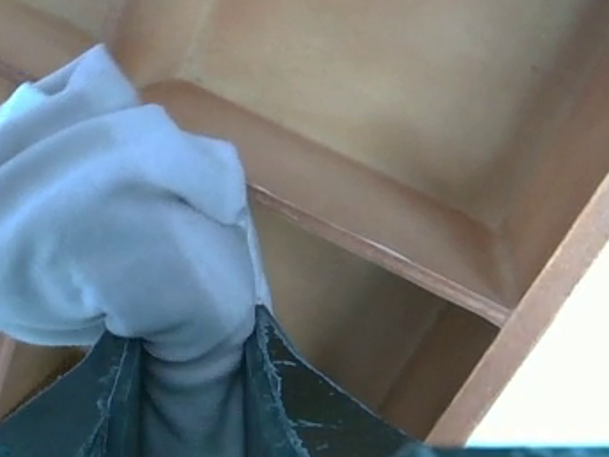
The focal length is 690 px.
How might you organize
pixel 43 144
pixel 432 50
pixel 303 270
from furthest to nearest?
1. pixel 303 270
2. pixel 432 50
3. pixel 43 144

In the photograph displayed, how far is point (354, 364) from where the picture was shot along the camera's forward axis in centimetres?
17.8

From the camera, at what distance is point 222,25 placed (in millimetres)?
157

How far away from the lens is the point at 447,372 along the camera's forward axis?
5.53 inches

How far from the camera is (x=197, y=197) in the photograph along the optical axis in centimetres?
11.8

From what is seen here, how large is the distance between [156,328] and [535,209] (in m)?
0.076

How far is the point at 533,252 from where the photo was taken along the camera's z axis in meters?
0.127

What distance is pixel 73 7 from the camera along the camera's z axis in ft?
0.530

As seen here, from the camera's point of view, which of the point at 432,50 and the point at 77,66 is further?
the point at 432,50

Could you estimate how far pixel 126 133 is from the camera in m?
0.111

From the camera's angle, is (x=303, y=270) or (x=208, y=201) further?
(x=303, y=270)

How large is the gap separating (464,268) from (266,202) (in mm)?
38

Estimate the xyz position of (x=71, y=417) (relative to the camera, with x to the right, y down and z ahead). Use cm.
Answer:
(-2.9, 2.3, 8.2)

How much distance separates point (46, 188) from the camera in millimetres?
109

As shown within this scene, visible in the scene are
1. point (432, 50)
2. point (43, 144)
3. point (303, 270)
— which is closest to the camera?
point (43, 144)

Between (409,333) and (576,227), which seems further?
(409,333)

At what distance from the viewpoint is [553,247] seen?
118 millimetres

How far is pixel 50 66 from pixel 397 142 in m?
0.077

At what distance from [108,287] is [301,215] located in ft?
0.117

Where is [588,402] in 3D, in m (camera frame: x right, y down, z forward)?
(0.067, 0.042, 0.175)

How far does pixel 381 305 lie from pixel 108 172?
8.5cm

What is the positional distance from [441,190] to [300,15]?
50 mm

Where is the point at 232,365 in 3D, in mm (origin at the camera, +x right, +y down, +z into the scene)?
(-13, 24, 120)
